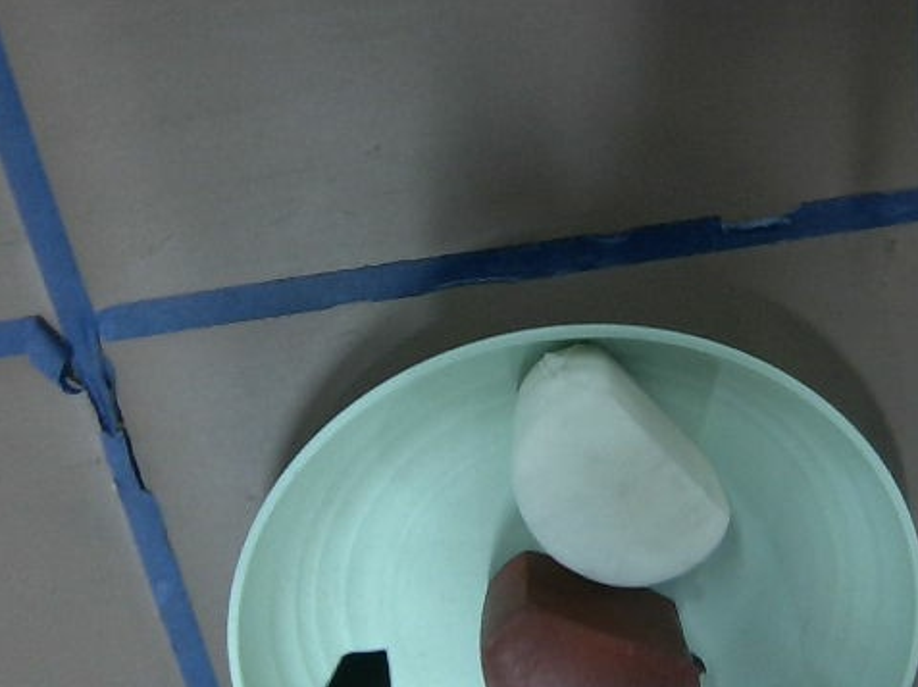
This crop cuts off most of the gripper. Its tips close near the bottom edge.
Operator: With depth held fixed, what translation aligns the gripper with the white bun at [614, 495] (cm)?
Robot: It needs 0.6 cm left and 1.5 cm up.
Operator: How far should the hand move laterally to line up with the brown bun at [587, 647] (cm)?
Robot: 1.3 cm left or so.
Operator: Distance the end effector must still advance to draw level with the white bun at [614, 495] (cm)?
Robot: 6.2 cm in the pointing direction.
